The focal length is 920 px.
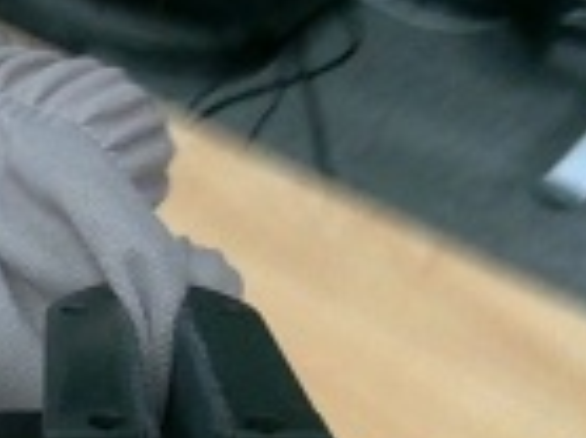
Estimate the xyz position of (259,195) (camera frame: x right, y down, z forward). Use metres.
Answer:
(-0.017, -0.010, 0.428)

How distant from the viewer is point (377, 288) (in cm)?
39.4

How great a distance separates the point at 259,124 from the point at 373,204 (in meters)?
0.261

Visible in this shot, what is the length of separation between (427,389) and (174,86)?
138.2 centimetres

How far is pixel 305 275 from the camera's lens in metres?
0.392

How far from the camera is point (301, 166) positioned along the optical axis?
1559 mm

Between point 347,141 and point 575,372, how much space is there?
1.268m

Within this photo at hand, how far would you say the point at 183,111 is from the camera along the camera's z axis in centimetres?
162.5

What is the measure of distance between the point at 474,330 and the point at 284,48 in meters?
1.512

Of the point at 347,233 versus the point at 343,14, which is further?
the point at 343,14

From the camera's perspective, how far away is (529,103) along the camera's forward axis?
182.4 cm

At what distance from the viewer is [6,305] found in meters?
0.095

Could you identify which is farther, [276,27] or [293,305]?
[276,27]

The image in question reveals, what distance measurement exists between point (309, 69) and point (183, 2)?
278 millimetres

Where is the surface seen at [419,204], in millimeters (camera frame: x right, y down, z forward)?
(184, -19, 1528)

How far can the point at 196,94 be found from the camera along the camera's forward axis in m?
1.674

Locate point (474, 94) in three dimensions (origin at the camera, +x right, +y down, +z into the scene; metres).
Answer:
(0.307, -0.217, 1.816)

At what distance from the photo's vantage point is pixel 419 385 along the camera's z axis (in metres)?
0.356

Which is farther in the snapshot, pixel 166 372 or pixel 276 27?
pixel 276 27

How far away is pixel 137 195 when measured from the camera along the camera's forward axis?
11.0 centimetres

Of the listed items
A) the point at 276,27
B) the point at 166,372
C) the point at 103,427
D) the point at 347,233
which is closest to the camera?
the point at 103,427

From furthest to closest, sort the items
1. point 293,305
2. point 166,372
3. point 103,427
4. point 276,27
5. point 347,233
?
point 276,27, point 347,233, point 293,305, point 166,372, point 103,427
